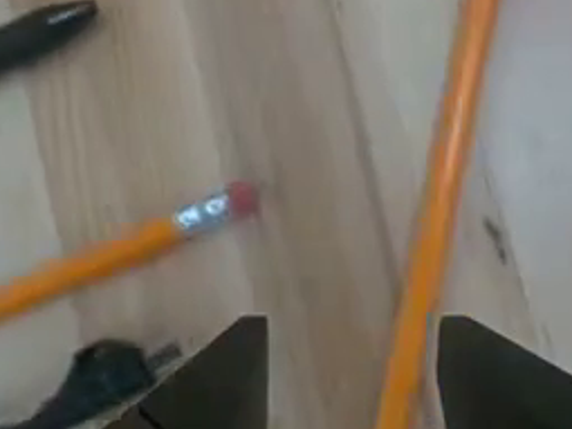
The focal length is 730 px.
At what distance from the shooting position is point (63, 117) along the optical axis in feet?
0.593

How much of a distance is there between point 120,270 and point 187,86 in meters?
0.047

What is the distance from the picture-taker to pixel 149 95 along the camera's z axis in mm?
178

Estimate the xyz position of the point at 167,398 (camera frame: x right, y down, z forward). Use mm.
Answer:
(-12, 19, 76)

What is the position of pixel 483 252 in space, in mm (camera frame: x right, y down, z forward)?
(45, 9, 167)

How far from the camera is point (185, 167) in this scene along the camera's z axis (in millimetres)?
177

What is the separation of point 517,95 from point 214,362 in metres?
0.111

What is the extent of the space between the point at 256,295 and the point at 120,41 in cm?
7.1

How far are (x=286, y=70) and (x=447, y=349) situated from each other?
9.4 centimetres

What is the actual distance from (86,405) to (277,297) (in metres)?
0.051

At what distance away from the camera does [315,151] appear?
173mm

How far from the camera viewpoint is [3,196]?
0.182 m

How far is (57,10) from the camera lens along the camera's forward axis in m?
0.175

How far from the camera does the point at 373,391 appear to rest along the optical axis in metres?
0.169

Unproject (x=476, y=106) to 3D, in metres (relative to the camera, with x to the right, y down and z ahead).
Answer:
(0.044, -0.025, 0.167)

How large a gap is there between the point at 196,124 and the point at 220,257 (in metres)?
0.032

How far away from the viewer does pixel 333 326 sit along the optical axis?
0.171 meters

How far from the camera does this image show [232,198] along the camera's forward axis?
170mm
